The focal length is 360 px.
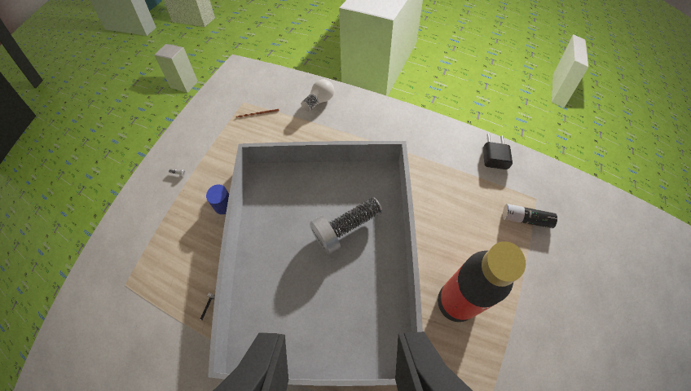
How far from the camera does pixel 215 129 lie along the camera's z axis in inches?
17.92

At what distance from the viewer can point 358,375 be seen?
307 mm

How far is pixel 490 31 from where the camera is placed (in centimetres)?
198.1

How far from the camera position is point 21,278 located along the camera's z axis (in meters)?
1.23

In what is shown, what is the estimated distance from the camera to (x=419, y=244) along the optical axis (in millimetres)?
373

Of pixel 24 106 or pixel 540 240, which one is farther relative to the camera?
pixel 24 106

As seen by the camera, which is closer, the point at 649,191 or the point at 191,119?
the point at 191,119

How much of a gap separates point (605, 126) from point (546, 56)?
58.5cm

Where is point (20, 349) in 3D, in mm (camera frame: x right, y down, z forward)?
(-1498, 708, 1066)

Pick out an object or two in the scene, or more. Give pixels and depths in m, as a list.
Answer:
- cap [217,198]: 0.373 m
- tray [306,283]: 0.352 m
- charger [497,154]: 0.406 m
- bottle [481,282]: 0.246 m
- bolt [343,224]: 0.355 m
- battery [530,216]: 0.367 m

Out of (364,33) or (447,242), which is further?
(364,33)

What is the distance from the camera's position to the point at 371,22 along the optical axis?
1323 mm

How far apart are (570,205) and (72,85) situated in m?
2.72

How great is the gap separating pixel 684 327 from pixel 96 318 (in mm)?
736

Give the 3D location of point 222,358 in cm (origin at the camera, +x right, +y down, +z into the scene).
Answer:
(-11.7, 15.3, 30.2)

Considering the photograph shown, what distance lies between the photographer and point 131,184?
1.367 ft

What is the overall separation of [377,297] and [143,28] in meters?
2.50

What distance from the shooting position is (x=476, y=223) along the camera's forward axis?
383 mm
